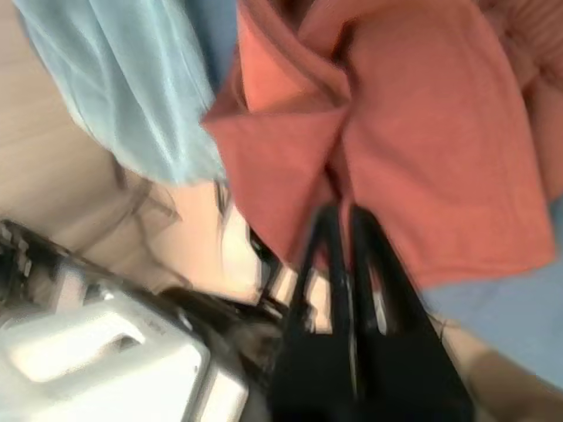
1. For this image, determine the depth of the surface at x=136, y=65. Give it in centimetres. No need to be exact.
That's 35 cm.
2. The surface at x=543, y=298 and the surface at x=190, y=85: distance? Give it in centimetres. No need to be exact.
32 cm
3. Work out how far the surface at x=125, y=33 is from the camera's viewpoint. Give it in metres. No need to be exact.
About 0.34 m.
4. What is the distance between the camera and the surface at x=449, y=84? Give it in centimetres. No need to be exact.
Approximately 18 cm.
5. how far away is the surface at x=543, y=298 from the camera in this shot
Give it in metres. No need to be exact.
It's roughly 0.23 m from the lens.
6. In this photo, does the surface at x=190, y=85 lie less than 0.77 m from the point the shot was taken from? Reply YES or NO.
YES
